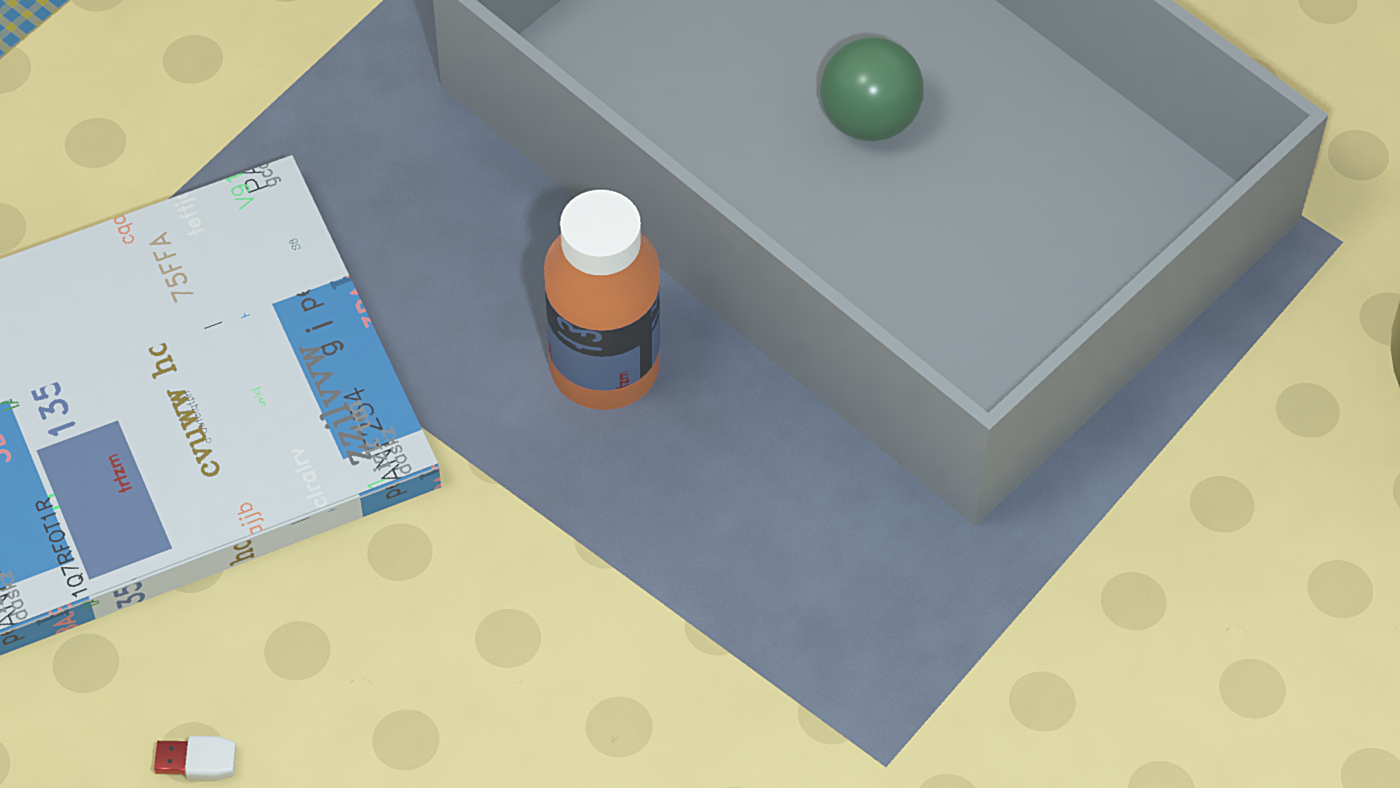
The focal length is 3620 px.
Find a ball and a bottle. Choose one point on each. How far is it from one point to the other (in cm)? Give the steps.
Ball: pixel (871, 89), depth: about 146.7 cm
Bottle: pixel (602, 303), depth: about 137.4 cm
Difference in the image plane: about 13.9 cm
Depth difference = 146.7 - 137.4 = 9.3 cm
Total distance = sqrt(difference in the image plane^2 + depth difference^2) = sqrt(13.9^2 + 9.3^2) = 16.7 cm
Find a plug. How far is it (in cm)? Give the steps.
Pixel: (197, 758)
Opposite edges: (155, 758), (235, 758)
Size in pixels = 235 - 155 = 80 px
Physical size: about 3.0 cm
Depth = focal length * physical size / size in pixels = 3620 * 3.0 / 80 = 135.8 cm
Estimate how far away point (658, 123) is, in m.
1.505
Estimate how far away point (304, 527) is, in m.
1.398
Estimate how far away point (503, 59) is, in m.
1.452
